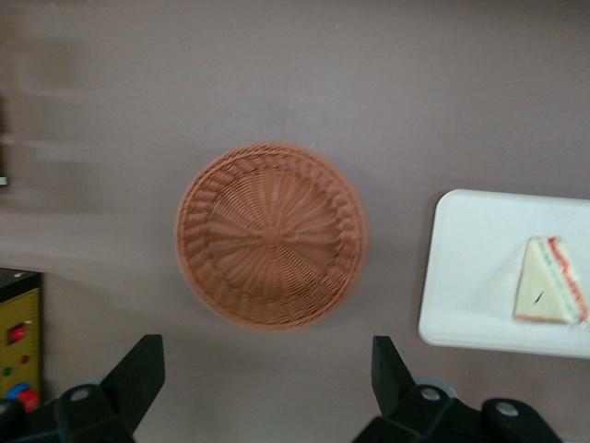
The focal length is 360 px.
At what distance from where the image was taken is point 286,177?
573mm

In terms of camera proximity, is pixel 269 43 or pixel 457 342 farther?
pixel 457 342

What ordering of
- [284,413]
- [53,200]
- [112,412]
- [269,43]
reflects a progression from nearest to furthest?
[112,412] < [269,43] < [53,200] < [284,413]

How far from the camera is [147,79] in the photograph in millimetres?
567

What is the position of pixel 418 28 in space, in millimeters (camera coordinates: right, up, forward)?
(187, 304, 546)

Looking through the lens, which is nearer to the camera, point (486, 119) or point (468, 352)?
point (486, 119)

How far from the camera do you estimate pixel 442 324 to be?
2.014 ft

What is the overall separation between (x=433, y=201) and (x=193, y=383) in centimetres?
53.0

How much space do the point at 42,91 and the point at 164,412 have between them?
59.0 centimetres

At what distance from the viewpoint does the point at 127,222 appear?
60.4cm

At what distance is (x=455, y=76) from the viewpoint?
55.5 cm

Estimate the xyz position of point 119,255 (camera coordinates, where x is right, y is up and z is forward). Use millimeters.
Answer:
(-307, -50, 613)

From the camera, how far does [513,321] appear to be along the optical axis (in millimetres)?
611

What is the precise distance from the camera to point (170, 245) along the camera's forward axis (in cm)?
60.8

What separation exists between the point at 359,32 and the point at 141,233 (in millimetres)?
480

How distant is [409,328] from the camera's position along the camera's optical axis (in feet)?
2.035

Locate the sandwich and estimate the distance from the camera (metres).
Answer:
(548, 294), 0.602 metres

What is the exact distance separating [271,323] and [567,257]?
50.3cm
